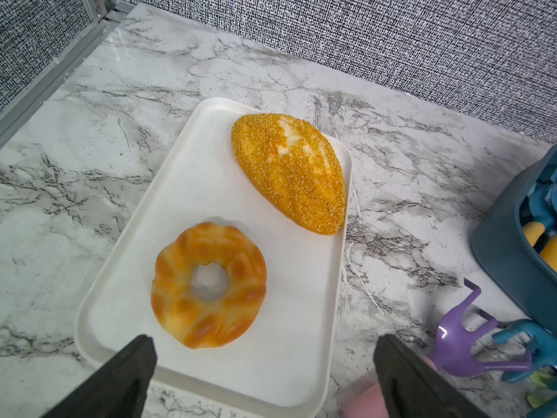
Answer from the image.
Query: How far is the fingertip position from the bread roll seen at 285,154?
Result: 18.1 cm in a straight line.
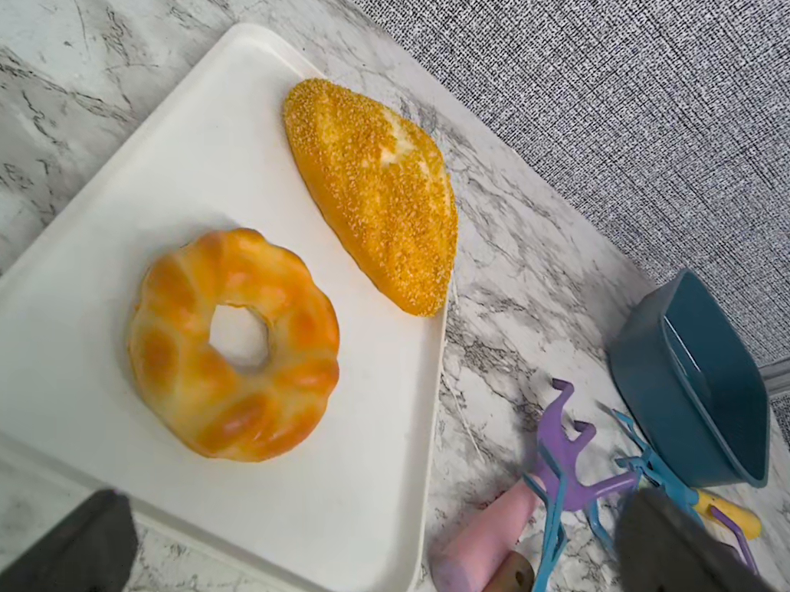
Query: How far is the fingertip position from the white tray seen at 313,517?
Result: 16.5 cm in a straight line.
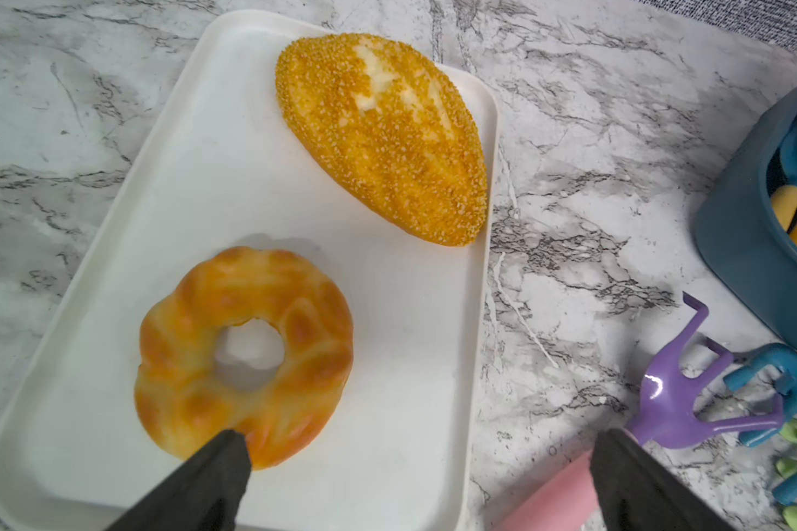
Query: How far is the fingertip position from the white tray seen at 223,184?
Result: 19.8 cm in a straight line.
